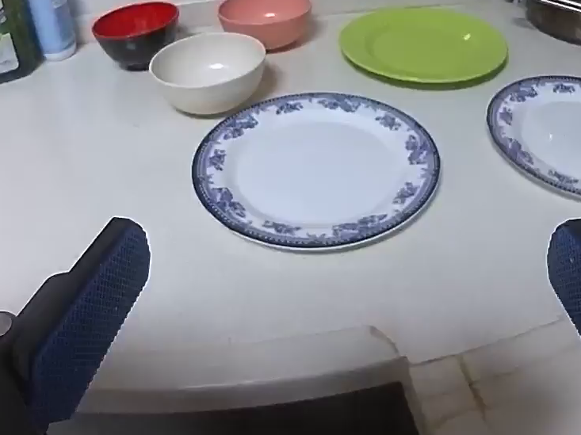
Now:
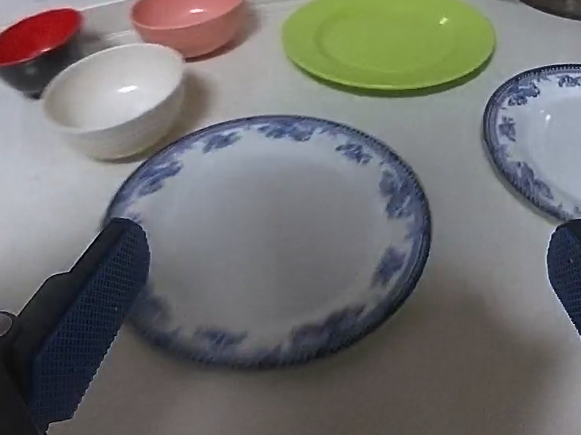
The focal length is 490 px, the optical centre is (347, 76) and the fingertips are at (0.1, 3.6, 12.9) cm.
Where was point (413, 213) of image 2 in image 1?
[427, 162]
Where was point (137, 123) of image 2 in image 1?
[228, 85]
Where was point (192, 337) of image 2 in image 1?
[260, 227]
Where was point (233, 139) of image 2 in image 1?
[298, 107]
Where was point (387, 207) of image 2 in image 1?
[409, 157]
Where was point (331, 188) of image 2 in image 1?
[369, 144]
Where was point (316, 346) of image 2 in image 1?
[350, 235]
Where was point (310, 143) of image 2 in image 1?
[356, 114]
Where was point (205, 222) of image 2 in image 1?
[274, 159]
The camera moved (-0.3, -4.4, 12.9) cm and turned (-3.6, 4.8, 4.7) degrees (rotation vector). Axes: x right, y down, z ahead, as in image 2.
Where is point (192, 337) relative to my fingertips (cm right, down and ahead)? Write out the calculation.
Same point in image 1: (260, 227)
Lens distortion: too large to triangulate
Depth by eye: about 23.4 cm
Right of the camera: about -8.6 cm
Down from the camera: about 14.5 cm
Offset = (right, down, depth) - fingertips = (-8.6, 14.5, 23.4) - (0.1, 3.6, 12.9) = (-8.7, 10.9, 10.5) cm
Would the fingertips close on that exact spot? no
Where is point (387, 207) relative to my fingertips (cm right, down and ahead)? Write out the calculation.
Same point in image 1: (409, 157)
Lens distortion: small
With the camera's turn undone = (409, 157) rotated by (3.6, -4.8, -4.7) degrees = (372, 122)
Disparity in y = 122 - 207 = -85 px
Pixels from centre = 122 - 76 = 46 px
Depth = (focal length * move down - pixels from centre * move ahead) / disparity = (490 * (-4.4) - 46 * 12.9) / (-85) = (-2156 - 593.4) / (-85) = -2749.4 / (-85) = 32.3 cm
Right of the camera: about 2.7 cm
Down from the camera: about 8.9 cm
Offset = (right, down, depth) - fingertips = (2.7, 8.9, 32.3) - (0.1, 3.6, 12.9) = (2.6, 5.3, 19.4) cm
Would the fingertips close on that exact spot? no
